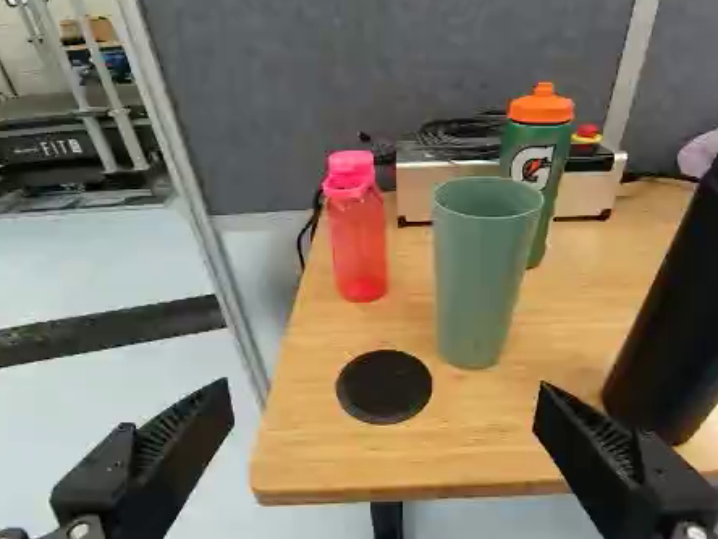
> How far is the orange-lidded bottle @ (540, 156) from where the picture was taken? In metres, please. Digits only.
0.432
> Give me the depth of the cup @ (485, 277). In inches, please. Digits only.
12.2
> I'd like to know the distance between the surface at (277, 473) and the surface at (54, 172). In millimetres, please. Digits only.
3290
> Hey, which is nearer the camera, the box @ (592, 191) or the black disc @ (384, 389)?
black disc
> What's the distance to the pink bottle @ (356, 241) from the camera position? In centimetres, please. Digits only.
44.3
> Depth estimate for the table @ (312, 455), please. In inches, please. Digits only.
12.2
